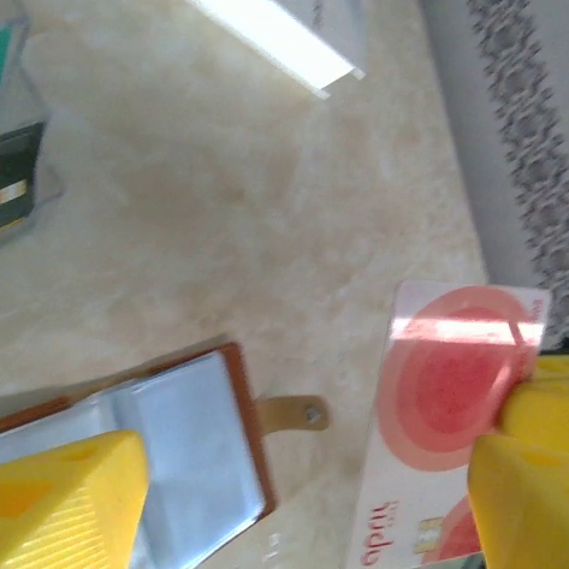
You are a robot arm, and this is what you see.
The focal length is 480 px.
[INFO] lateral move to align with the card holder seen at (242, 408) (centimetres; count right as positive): -3.7
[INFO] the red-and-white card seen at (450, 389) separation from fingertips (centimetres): 5.2
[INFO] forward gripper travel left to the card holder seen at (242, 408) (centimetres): 14.4
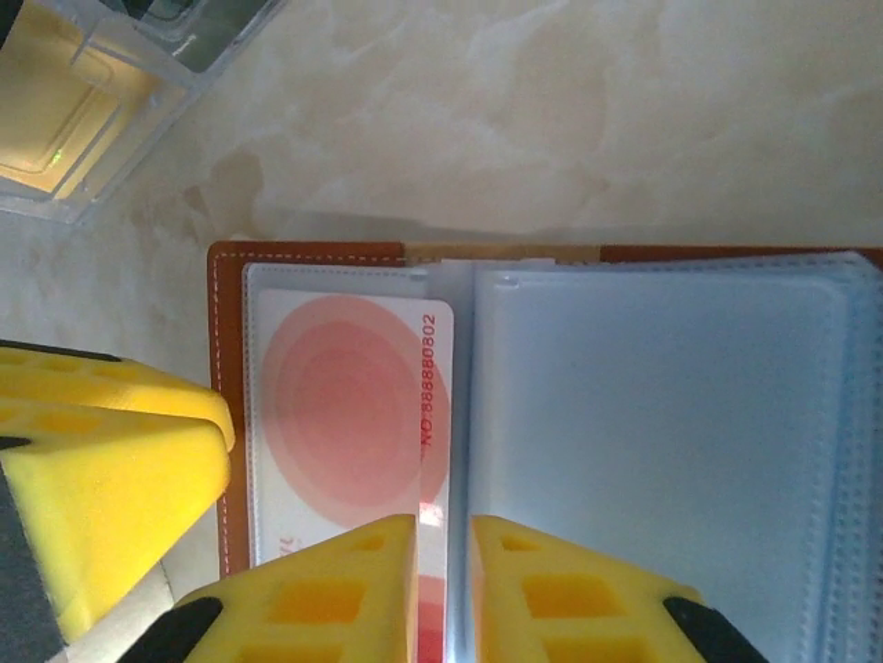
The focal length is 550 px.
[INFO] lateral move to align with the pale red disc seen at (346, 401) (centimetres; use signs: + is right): -2.2
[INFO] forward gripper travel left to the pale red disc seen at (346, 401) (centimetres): 3.5
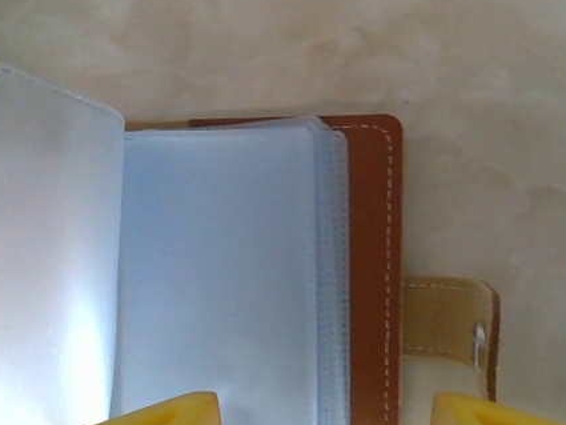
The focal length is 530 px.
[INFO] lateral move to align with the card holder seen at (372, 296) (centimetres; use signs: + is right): +1.2
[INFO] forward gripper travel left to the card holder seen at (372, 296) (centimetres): 4.1
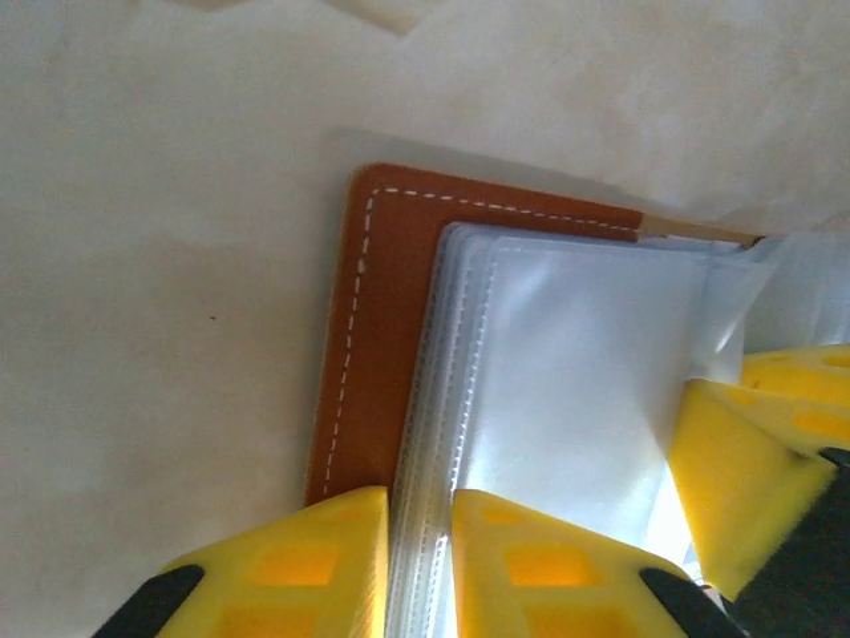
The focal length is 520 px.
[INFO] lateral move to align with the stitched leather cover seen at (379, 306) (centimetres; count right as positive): -0.7
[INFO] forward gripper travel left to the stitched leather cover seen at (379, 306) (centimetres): 0.5
